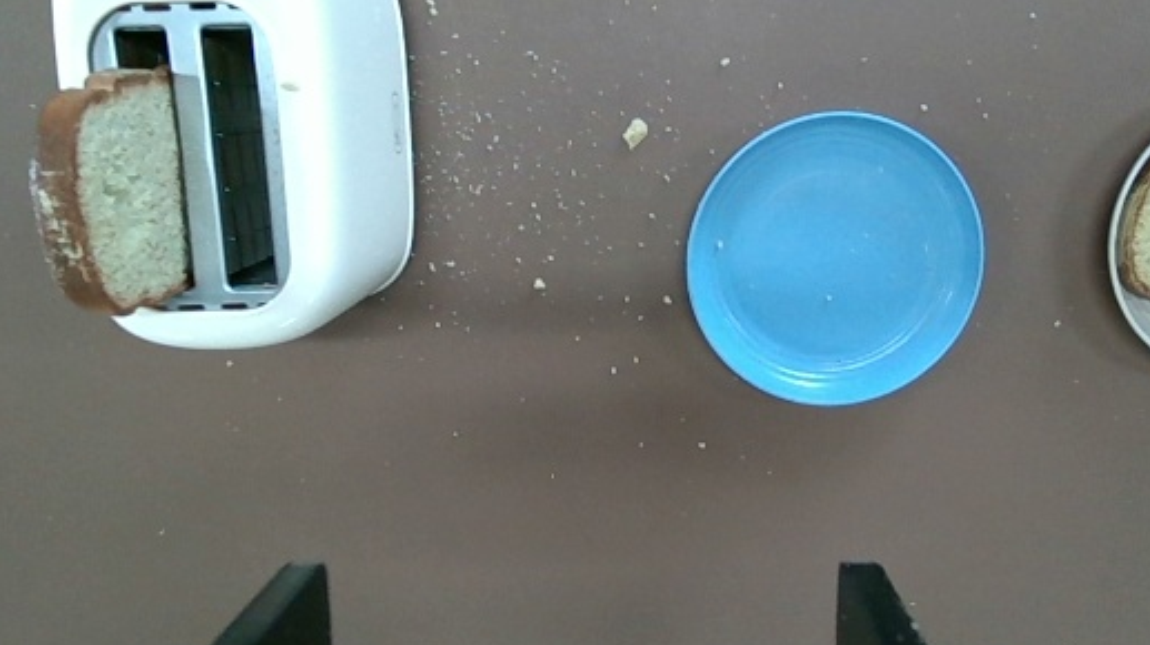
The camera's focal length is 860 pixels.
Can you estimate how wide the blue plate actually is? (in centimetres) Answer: Roughly 19.7 cm.
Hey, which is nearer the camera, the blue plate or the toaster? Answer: Pretty sure it's the toaster.
